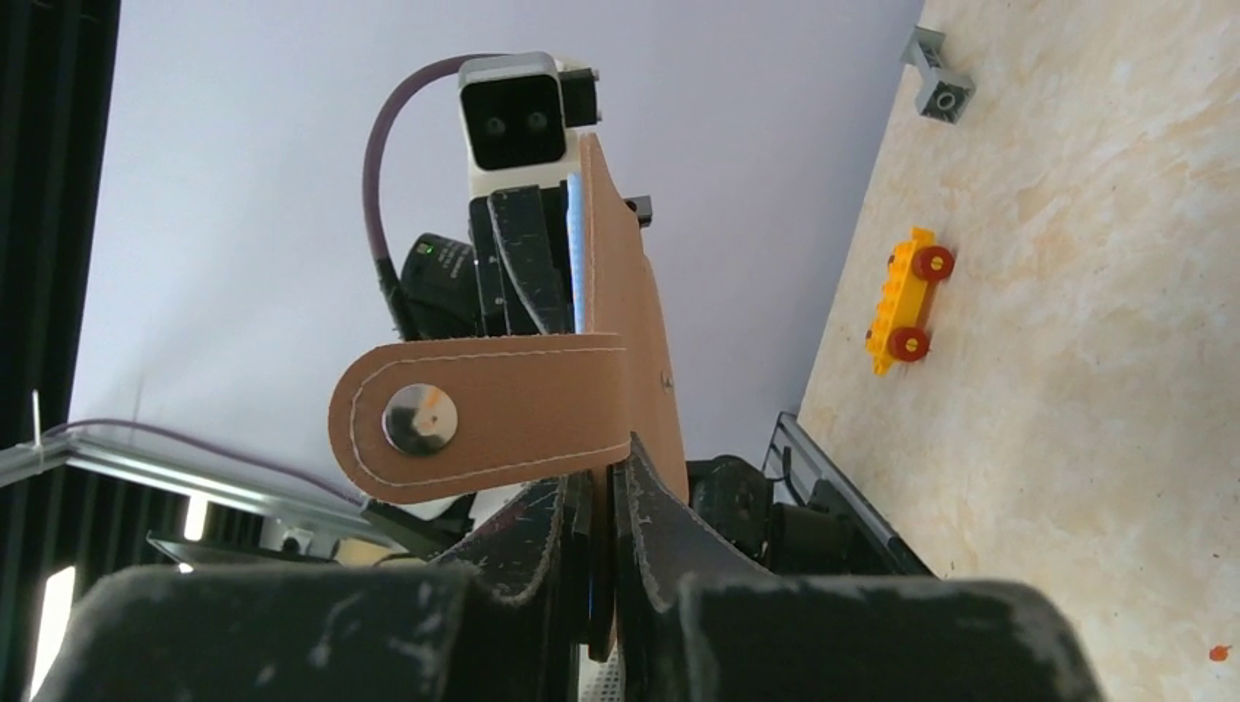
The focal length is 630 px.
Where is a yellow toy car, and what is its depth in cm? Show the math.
Location: (919, 263)
Edge pixels: (889, 369), (930, 232)
Size in pixels = √((930 - 889)² + (369 - 232)²) = 143 px
Real size ≈ 11.2 cm
Depth = focal length · real size / size in pixels = 630 · 11.2 / 143 = 49.3 cm
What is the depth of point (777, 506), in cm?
51.7
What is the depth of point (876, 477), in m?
0.515
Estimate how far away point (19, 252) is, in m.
1.811
